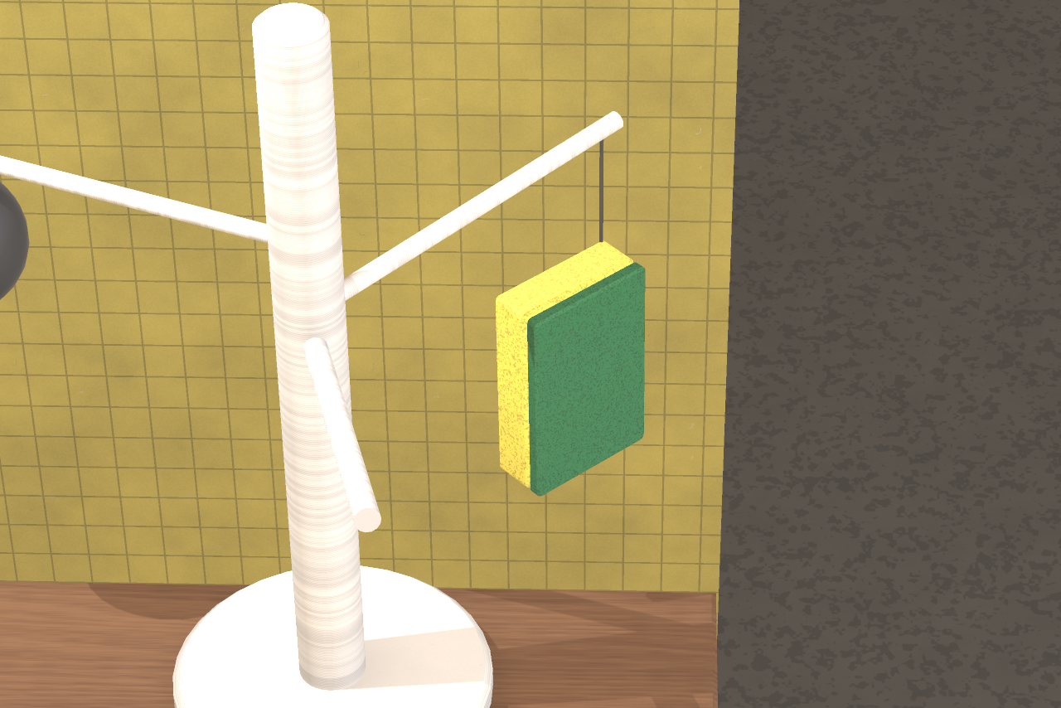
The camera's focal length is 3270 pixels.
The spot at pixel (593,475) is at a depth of 1.65 m.
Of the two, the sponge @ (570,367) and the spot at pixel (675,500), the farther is the spot at pixel (675,500).
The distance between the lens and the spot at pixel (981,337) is 2.84 m.
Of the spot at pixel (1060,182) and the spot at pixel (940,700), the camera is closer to the spot at pixel (940,700).
